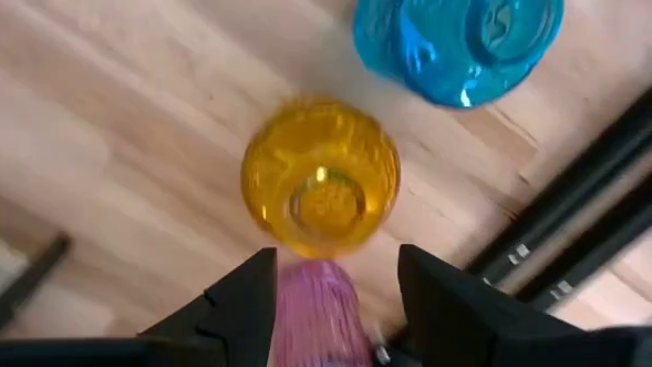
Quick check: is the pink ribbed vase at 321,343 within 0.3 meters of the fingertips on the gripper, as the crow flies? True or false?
True

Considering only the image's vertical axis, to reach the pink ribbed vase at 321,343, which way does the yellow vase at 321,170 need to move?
Down

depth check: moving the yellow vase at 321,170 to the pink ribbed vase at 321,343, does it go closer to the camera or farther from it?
Farther

